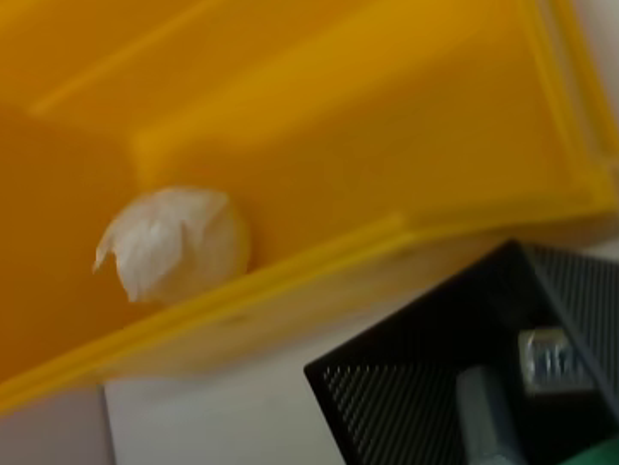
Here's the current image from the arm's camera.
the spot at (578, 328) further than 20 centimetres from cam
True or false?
True.

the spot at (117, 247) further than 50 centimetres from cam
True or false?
False.

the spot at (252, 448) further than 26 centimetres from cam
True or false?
True.

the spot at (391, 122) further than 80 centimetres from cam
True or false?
False.

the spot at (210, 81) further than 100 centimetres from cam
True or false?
False.

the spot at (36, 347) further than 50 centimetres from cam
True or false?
False.

